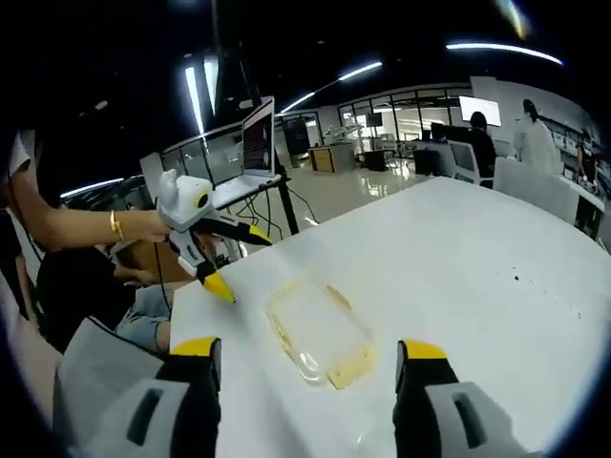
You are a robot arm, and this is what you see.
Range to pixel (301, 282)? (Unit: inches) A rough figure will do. 15 in
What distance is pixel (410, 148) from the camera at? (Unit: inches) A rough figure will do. 150 in
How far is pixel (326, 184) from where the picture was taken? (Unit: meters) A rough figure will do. 3.62 m
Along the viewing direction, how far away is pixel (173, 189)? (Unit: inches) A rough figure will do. 9 in
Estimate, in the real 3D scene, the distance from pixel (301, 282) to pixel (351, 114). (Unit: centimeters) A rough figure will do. 638 cm
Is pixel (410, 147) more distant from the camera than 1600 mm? yes
